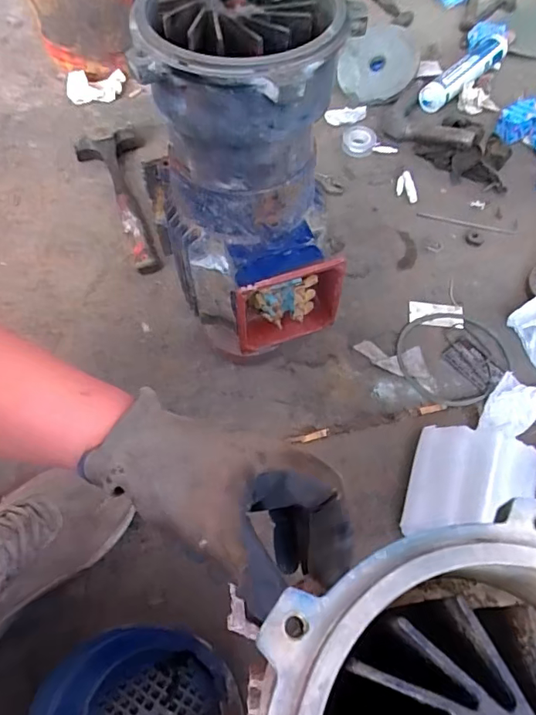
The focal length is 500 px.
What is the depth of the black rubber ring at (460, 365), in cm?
72.3
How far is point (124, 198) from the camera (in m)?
0.829
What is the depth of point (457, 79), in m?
0.950
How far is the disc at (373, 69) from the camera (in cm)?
96.3
